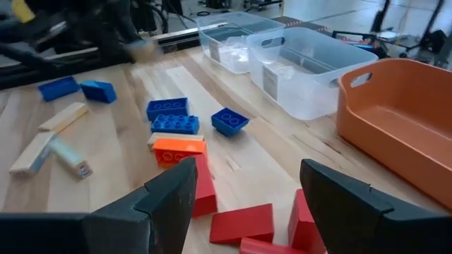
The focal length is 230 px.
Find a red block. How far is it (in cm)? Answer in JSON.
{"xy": [247, 222], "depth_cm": 21.8}
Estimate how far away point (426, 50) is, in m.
2.700
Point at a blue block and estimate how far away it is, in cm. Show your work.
Pixel: (229, 121)
Edge pixels: (218, 131), (236, 113)
Apparent span = sqrt((236 - 218)^2 + (131 - 113)^2) = 25 px
Actual span: about 3.9 cm
Depth = focal length * actual span / apparent span = 230 * 3.9 / 25 = 35.9 cm
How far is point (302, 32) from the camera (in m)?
0.470
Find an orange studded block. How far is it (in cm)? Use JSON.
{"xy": [173, 149], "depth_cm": 27.9}
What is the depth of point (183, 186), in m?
0.086
